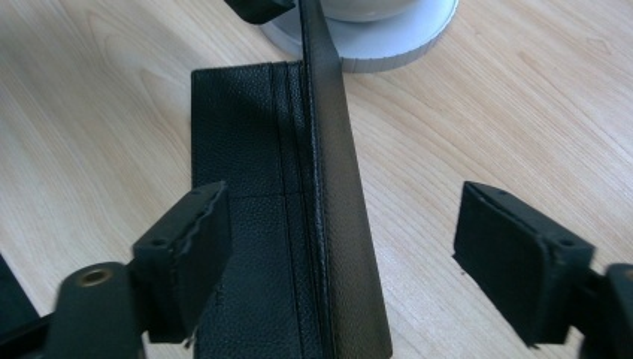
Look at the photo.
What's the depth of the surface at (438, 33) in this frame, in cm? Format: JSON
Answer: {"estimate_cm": 23.8}
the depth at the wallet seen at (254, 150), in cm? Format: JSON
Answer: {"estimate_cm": 20.1}
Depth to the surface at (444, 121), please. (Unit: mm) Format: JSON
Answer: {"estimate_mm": 228}
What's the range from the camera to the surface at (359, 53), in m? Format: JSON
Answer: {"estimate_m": 0.228}
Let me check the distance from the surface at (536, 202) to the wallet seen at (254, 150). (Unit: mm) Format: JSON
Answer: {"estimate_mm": 186}
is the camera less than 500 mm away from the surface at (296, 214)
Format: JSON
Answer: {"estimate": true}
